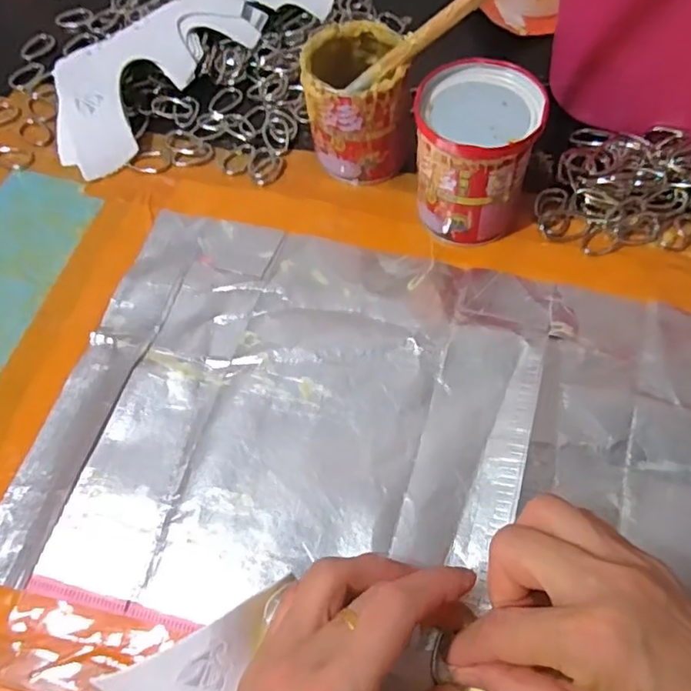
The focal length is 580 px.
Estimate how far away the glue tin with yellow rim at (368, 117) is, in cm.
36.5
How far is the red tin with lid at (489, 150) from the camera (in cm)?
34.0
